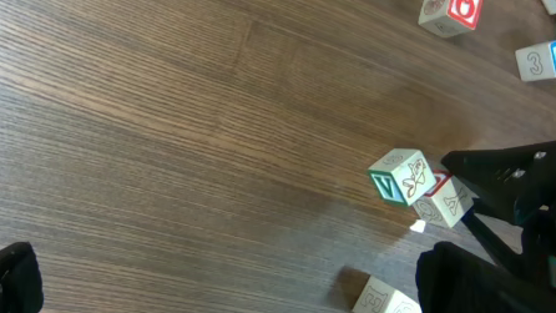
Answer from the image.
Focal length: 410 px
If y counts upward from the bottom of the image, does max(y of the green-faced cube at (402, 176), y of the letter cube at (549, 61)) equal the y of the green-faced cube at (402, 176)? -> no
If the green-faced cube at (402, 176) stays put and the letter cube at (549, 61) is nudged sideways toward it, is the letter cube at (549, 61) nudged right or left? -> left
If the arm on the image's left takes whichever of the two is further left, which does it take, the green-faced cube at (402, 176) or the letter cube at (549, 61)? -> the green-faced cube
